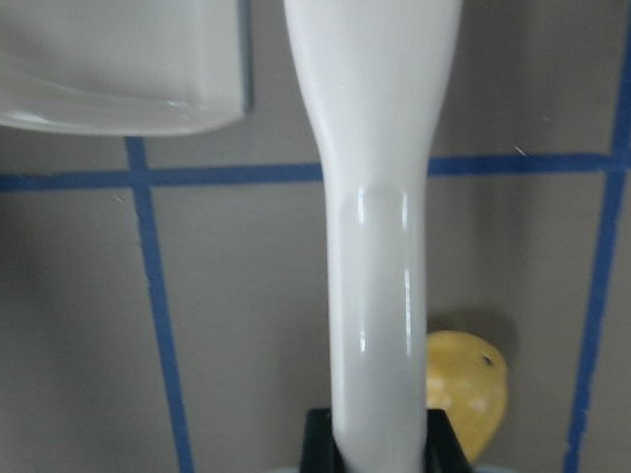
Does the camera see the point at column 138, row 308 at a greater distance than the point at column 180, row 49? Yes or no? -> yes
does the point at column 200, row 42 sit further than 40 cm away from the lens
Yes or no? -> no
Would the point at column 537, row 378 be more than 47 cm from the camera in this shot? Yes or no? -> no
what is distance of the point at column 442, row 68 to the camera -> about 12.7 cm
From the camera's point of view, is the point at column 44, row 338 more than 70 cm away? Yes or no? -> no
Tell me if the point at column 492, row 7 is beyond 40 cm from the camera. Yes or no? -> no
